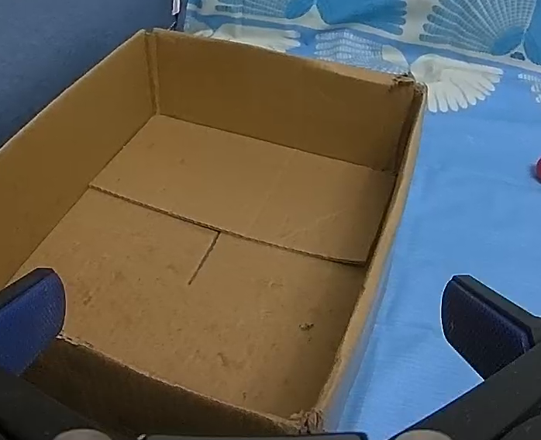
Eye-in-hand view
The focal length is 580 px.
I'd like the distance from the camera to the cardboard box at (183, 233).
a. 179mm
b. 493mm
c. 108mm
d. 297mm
b. 493mm
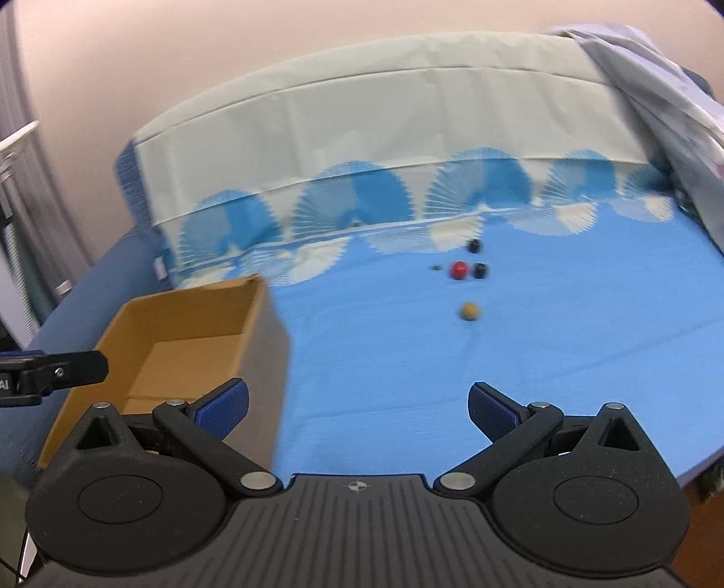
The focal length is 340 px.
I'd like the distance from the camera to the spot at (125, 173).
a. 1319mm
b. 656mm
b. 656mm
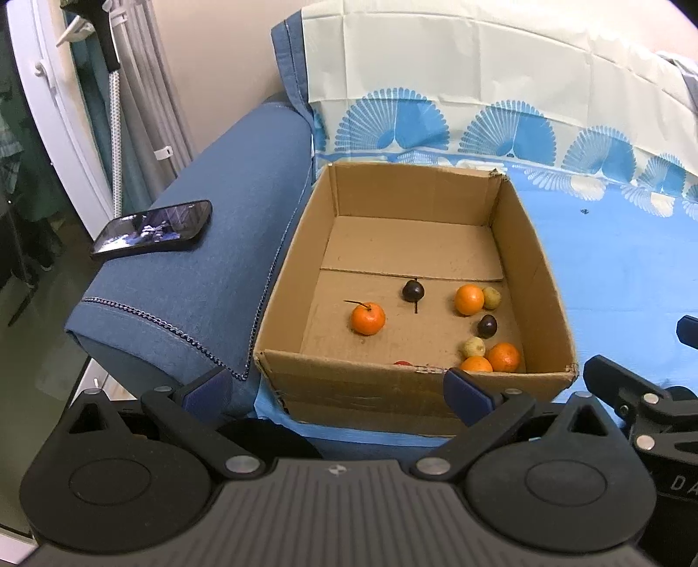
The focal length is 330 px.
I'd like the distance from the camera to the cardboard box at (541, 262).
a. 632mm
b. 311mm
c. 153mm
b. 311mm
